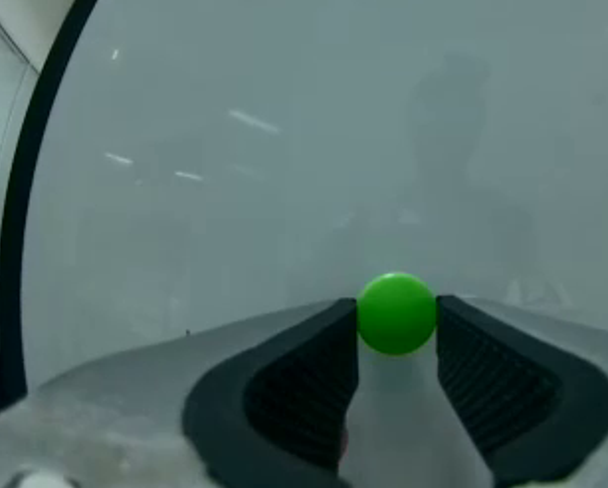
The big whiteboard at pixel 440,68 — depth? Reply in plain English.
Approximately 0.110 m.
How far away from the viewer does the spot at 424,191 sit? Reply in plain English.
Around 0.114 m.
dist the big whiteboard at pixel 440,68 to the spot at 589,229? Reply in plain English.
About 0.109 m, straight-line.
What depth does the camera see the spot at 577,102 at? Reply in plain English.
About 0.101 m from the camera.
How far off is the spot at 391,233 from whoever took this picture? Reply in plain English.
0.117 m or so.
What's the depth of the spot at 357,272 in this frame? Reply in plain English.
Somewhere near 0.119 m.
